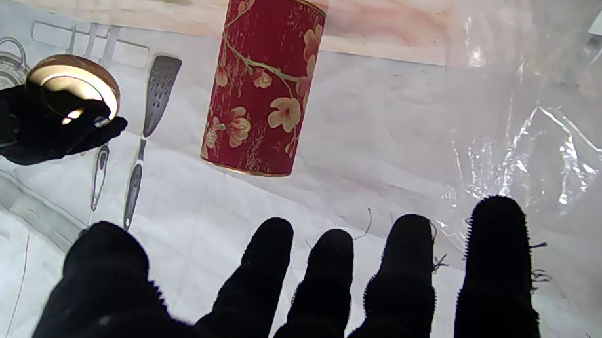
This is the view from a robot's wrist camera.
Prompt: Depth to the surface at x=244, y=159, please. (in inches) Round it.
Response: It's about 13 inches away.

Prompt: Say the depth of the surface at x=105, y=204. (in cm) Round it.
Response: Its depth is about 75 centimeters.

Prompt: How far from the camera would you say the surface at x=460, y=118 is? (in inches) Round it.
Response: It's 19 inches away.

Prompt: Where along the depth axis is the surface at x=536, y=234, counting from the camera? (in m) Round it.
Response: Somewhere near 0.43 meters.

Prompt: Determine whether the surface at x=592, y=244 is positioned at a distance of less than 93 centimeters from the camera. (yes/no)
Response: Yes

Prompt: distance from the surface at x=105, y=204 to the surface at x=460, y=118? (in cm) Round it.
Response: It comes to 70 centimeters.

